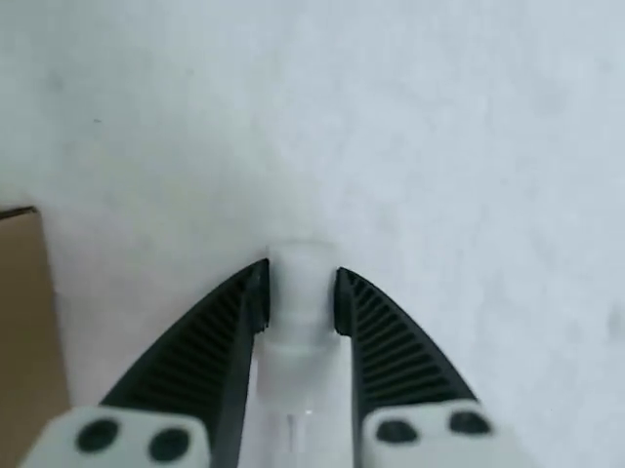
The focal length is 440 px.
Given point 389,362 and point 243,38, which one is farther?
point 243,38

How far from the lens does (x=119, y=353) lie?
0.497ft

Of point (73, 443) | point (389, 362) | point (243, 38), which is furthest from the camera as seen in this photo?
point (243, 38)

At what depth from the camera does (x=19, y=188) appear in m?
0.139

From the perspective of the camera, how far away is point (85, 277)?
14.6cm

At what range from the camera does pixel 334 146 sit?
14.5 cm

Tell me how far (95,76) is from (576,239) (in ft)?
0.557

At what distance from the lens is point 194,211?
144 millimetres

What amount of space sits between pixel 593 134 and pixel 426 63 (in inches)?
2.50

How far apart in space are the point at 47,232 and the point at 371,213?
10.6 centimetres

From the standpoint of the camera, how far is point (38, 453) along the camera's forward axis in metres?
0.069

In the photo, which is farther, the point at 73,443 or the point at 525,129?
the point at 525,129

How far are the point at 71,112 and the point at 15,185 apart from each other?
0.098 ft

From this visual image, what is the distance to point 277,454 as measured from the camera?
0.536ft

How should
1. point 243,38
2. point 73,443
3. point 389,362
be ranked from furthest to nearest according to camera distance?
point 243,38
point 389,362
point 73,443

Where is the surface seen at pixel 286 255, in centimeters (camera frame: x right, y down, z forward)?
(-1.1, 0.7, 13.9)

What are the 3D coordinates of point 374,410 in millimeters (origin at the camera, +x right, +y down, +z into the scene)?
(10, 34, 85)

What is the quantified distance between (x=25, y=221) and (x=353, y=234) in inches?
3.97

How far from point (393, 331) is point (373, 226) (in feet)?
0.170

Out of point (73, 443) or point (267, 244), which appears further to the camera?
point (267, 244)

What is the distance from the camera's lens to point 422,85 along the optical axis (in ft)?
0.469

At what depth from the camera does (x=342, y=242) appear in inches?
6.02

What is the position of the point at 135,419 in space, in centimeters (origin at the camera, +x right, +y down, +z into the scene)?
(-3.2, 3.2, 7.7)
